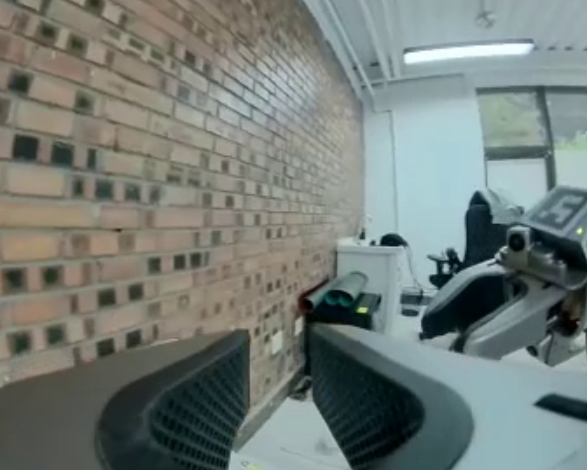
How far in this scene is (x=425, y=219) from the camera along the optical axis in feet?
9.561

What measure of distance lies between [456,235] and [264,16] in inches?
113.66

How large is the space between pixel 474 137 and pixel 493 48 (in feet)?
3.725

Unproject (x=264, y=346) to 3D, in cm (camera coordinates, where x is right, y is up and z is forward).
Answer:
(-12.9, -51.9, 118.6)

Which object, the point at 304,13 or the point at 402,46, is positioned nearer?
the point at 304,13

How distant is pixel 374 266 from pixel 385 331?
20.96 inches

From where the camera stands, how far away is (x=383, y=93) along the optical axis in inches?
118.14

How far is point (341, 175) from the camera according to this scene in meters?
2.182

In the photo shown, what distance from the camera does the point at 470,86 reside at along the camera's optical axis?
256.9 centimetres

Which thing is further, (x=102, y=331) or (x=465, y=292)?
(x=102, y=331)

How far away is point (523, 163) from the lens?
8.421 feet

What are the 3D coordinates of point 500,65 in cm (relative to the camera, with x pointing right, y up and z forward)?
(255.8, 195.3, 232.9)

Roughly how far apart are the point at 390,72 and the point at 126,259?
3.289 metres

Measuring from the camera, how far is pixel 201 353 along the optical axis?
0.287 ft

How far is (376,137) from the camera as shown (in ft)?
10.091

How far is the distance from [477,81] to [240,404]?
3869 millimetres

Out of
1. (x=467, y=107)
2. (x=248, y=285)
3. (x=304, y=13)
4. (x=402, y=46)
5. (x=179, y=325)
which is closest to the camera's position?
(x=179, y=325)

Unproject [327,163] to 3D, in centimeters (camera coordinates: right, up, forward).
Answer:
(24.8, 51.2, 183.4)

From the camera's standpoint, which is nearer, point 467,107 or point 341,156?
point 341,156

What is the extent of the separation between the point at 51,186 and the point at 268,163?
84.0 centimetres

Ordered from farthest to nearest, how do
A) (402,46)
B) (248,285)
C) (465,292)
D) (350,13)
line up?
(402,46) > (350,13) > (248,285) > (465,292)

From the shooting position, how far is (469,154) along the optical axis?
8.763 feet

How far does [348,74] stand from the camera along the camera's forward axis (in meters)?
2.426
